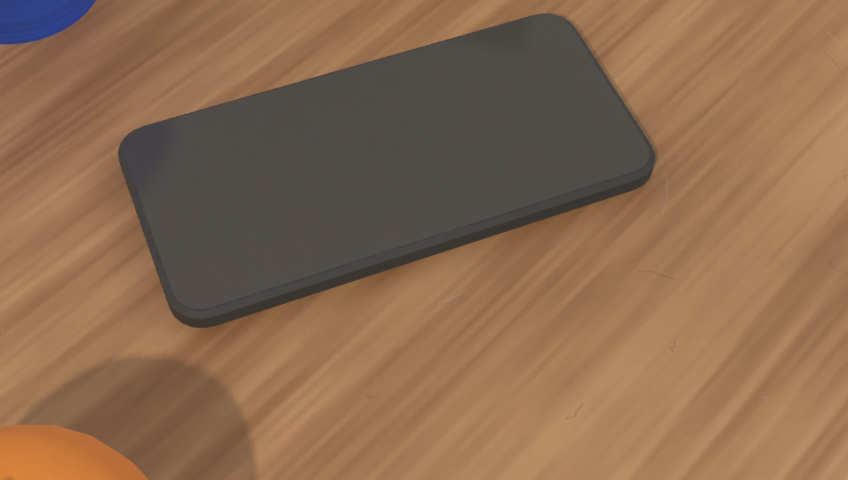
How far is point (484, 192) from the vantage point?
38.3cm

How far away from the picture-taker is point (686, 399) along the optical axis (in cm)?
35.4

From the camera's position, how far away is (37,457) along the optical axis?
10.75 inches

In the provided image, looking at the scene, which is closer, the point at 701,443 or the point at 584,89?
the point at 701,443

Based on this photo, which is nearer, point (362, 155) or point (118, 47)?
point (362, 155)

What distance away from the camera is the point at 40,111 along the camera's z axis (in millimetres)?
408

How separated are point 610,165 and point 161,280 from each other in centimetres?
13.6

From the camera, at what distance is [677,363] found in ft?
1.182

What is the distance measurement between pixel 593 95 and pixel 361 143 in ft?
0.244

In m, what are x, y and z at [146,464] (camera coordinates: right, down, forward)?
(-0.072, 0.058, 0.340)

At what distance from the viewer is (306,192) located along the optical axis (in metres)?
0.381

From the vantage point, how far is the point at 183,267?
1.199 ft

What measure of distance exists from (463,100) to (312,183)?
0.056 meters

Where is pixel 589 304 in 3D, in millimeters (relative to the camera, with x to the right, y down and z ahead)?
(47, 18, 371)

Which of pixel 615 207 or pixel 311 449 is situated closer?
pixel 311 449

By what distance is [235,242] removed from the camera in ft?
1.216

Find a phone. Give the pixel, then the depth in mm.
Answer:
(377, 166), 387 mm

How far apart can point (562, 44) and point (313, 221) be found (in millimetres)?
104
